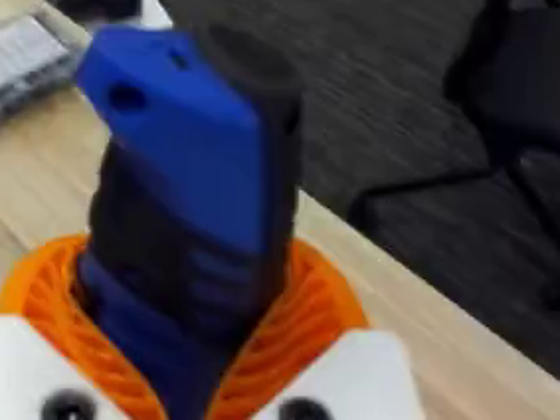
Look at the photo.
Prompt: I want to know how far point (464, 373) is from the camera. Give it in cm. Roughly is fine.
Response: 73 cm

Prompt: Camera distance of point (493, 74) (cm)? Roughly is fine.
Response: 157 cm

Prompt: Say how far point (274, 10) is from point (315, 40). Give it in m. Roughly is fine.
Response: 0.21 m

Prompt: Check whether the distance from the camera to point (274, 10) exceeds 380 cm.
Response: no

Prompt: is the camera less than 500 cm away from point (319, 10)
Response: yes

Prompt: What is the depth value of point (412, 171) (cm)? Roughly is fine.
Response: 205 cm

